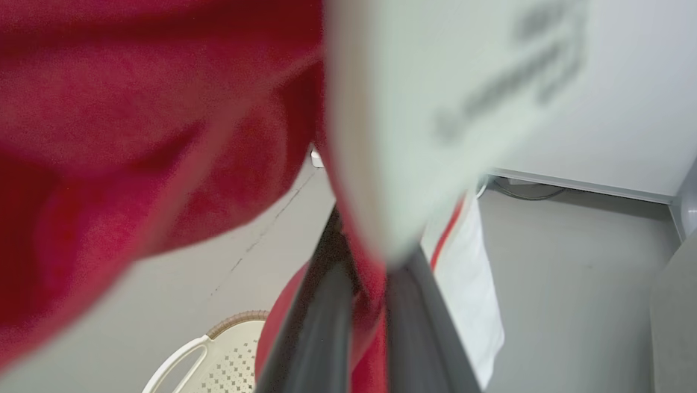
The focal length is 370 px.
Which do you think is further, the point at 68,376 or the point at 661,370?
the point at 68,376

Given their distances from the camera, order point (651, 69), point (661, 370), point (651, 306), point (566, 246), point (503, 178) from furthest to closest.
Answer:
point (503, 178), point (566, 246), point (651, 69), point (651, 306), point (661, 370)

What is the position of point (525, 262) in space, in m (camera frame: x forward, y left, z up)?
(0.638, -0.316, -0.118)

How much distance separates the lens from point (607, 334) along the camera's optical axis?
1.733 feet

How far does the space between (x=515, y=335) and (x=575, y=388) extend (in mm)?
100

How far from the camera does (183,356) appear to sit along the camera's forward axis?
0.428 meters

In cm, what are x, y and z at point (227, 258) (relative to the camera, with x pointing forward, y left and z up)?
(74.1, 23.7, -12.2)

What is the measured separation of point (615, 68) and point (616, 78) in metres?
0.016

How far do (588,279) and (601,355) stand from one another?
0.426ft

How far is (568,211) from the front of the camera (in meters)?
0.705

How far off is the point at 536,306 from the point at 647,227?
0.296 metres

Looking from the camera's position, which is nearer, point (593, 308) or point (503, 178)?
point (593, 308)

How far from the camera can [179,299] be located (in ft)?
2.253

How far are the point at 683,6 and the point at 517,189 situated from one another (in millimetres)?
423

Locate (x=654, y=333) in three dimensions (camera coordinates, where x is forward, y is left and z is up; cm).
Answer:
(39.6, -35.2, -15.9)

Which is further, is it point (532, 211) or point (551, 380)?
point (532, 211)

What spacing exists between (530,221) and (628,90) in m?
0.294

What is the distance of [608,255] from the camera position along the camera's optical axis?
2.040 feet

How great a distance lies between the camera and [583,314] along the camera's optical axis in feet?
1.825

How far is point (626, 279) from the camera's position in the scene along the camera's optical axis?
58.5 cm

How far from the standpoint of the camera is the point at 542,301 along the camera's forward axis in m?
0.582

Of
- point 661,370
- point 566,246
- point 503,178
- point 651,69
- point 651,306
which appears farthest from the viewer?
point 503,178

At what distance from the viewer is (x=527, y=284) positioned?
60.9 cm
